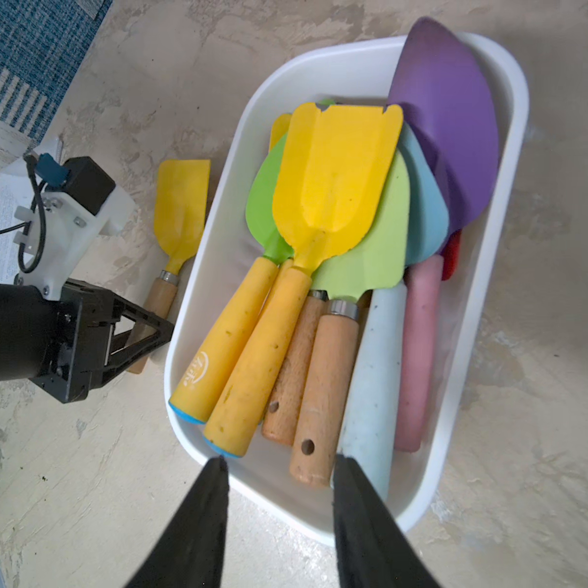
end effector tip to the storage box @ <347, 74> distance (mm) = 220
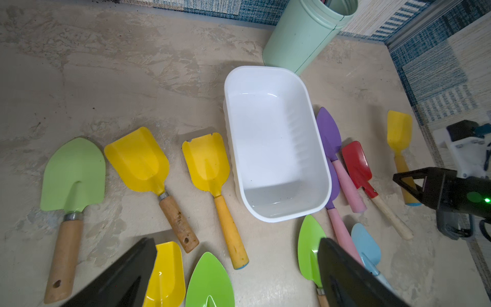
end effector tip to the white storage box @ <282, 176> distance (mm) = 256
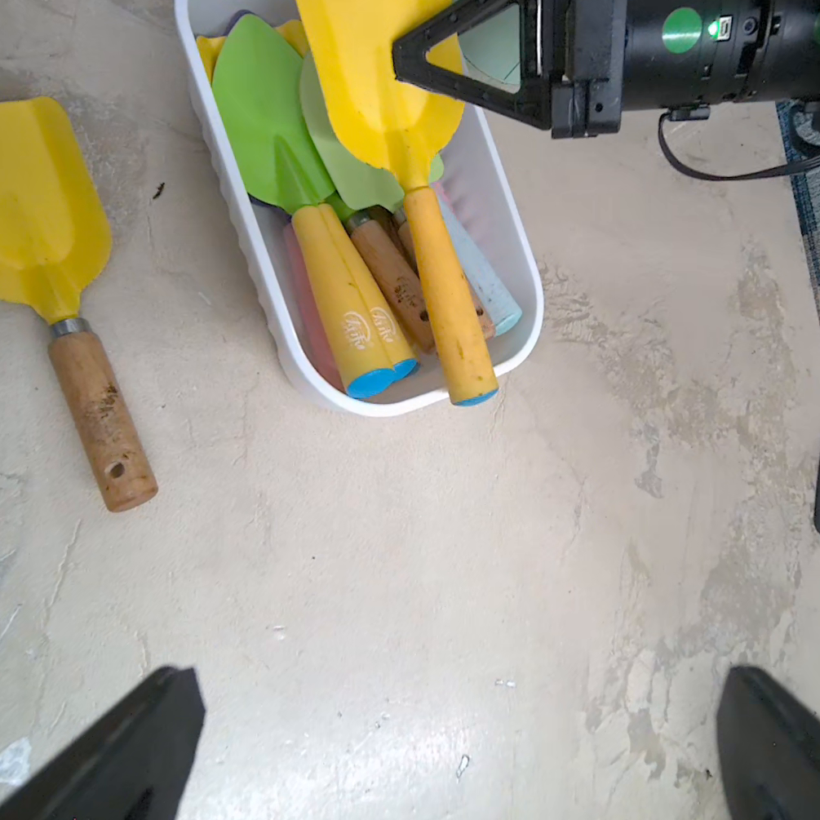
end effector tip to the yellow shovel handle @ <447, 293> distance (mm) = 187
